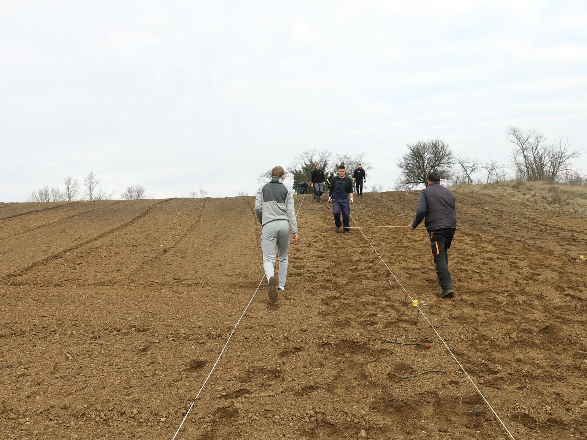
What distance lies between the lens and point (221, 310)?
5.17 meters

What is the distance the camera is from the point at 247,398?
10.5 feet

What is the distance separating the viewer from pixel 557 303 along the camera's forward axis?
5.21m

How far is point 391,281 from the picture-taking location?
643 centimetres

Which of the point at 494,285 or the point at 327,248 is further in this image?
the point at 327,248

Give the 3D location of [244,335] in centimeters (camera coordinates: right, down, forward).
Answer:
(-57, 134, 437)

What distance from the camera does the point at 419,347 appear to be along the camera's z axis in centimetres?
408

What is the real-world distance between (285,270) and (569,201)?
13.2 metres

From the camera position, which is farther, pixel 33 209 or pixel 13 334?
pixel 33 209

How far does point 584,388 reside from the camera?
3254mm

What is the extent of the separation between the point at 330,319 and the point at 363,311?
0.54m

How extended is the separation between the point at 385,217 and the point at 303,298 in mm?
7871

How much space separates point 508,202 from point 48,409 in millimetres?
16232

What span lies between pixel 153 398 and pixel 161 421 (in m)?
0.34

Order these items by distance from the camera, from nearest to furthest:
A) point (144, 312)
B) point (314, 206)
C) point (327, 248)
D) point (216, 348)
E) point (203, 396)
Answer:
point (203, 396)
point (216, 348)
point (144, 312)
point (327, 248)
point (314, 206)

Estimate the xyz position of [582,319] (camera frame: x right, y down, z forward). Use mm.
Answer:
(3649, 1252, 4668)

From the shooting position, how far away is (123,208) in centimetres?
1455

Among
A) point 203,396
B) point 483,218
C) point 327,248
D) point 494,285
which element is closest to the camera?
point 203,396

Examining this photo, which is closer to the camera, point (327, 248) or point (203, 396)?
point (203, 396)

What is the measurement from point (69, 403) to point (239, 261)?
4839 millimetres

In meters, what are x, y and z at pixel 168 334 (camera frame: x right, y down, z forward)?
(-1.45, 1.34, 4.39)

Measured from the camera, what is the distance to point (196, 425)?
2838mm

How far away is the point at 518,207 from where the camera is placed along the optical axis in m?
13.9
